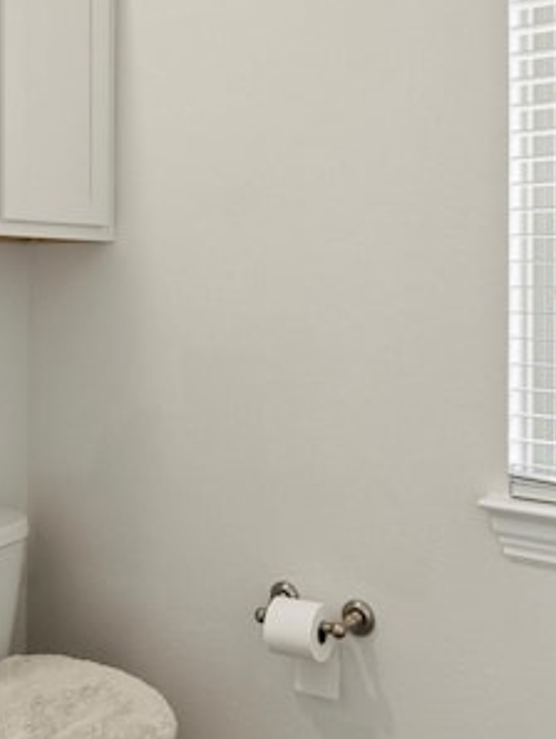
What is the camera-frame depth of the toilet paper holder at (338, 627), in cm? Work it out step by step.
Edges: (260, 606), (371, 635)
Actual size across the line of sight ≈ 22.4 cm
Apparent size = √((371 − 260)² + (635 − 606)²) = 115 px
Focal length ≈ 880 px
Depth = focal length × actual size / apparent size = 880 × 22.4 / 115 = 171.4 cm
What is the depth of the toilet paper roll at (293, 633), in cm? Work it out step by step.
Edges: (263, 640), (336, 640)
Actual size across the line of sight ≈ 14.2 cm
Apparent size = 336 − 263 = 73 px
Depth = focal length × actual size / apparent size = 880 × 14.2 / 73 = 171.2 cm
